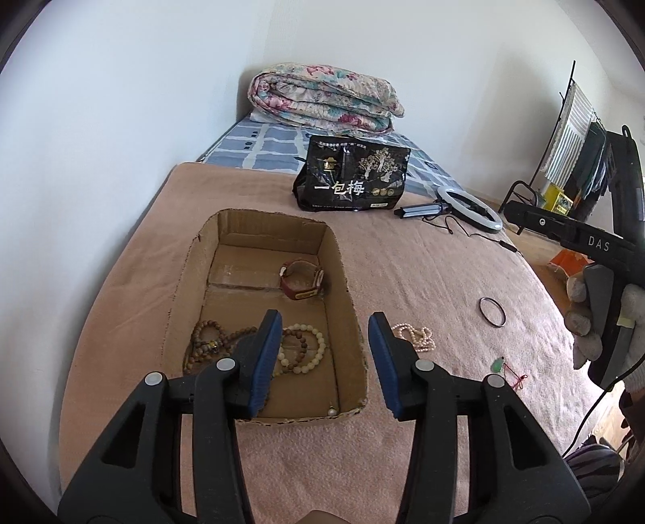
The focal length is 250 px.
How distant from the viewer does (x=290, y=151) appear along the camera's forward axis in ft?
2.449

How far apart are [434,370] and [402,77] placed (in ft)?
5.851

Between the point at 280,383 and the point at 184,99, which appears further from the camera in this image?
the point at 184,99

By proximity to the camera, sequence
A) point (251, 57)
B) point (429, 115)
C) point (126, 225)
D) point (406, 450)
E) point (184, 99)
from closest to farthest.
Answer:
point (406, 450) → point (126, 225) → point (184, 99) → point (251, 57) → point (429, 115)

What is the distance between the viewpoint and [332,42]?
1.112m

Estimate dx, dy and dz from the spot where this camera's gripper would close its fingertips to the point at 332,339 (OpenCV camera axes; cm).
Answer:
(1.1, 6.2, 14.0)

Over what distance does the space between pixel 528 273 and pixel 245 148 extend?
0.943m

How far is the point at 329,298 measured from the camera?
303mm

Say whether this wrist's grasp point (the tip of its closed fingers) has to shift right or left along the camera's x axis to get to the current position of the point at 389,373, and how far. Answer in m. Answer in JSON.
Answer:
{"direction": "right", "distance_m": 0.024}

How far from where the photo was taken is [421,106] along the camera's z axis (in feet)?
4.687

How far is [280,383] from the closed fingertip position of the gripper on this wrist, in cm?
14.1

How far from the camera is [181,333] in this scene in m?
0.203

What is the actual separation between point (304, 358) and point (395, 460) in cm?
15.4

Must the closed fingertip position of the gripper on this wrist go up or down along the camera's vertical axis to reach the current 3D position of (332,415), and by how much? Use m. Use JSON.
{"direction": "down", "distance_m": 0.122}

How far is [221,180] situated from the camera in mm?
498

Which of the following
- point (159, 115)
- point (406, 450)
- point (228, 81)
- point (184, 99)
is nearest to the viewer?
point (406, 450)

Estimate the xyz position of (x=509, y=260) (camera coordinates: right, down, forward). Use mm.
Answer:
(499, 19, 531)

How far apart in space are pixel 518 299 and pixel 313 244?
0.460m

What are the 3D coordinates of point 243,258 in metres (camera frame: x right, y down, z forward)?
(-0.113, 0.006, 0.340)

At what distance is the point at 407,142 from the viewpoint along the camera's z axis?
4.416 feet

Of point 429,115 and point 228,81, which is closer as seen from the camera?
point 228,81

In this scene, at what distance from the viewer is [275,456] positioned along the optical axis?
0.172 metres

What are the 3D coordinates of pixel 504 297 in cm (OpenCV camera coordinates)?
(37.6, 9.1, 40.9)

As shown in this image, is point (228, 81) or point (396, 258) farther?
point (228, 81)

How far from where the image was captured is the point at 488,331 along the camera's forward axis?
1.100 ft

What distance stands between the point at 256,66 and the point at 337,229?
1222 mm

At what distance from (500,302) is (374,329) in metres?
0.444
